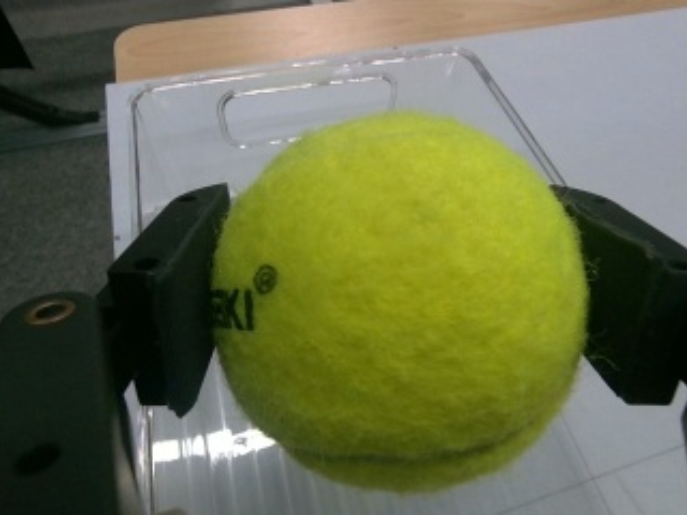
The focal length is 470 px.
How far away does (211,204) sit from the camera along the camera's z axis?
0.325 feet

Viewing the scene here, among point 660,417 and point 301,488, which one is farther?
point 660,417

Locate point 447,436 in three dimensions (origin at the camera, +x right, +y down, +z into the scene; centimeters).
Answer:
(1.6, 2.7, 7.0)

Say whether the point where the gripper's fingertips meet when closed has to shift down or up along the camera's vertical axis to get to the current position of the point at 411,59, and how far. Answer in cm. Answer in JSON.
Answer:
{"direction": "up", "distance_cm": 8.8}

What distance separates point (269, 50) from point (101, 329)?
1.155ft

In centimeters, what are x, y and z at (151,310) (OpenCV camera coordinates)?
(-3.1, 0.9, 7.6)

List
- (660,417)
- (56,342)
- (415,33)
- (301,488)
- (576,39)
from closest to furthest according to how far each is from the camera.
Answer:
(56,342) → (301,488) → (660,417) → (576,39) → (415,33)

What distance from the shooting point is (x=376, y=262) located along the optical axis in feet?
0.23

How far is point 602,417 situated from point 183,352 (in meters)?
0.19

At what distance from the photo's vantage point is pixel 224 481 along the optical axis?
181 millimetres

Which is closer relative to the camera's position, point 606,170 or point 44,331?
point 44,331

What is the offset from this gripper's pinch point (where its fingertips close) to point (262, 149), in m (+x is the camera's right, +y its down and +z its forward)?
(-0.055, -0.060, 0.171)

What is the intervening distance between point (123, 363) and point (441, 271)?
0.05m

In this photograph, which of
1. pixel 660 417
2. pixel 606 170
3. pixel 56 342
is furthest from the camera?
pixel 606 170

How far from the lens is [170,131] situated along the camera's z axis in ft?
0.73

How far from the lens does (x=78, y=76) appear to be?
135.9cm

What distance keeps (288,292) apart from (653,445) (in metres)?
0.20

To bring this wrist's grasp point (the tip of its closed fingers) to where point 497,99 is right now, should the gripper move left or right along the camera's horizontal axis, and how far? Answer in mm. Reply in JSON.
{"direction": "right", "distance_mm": 61}

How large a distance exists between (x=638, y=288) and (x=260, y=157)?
22.8cm

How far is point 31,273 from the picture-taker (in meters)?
1.00

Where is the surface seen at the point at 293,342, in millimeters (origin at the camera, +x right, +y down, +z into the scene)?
(-8, 13, 74)

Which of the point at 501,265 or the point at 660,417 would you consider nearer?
the point at 501,265

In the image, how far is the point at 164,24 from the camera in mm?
387

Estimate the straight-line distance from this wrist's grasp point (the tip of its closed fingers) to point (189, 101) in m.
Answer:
0.14

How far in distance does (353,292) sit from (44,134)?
1.39 m

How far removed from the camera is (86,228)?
106.5 centimetres

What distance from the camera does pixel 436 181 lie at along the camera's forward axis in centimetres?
7.3
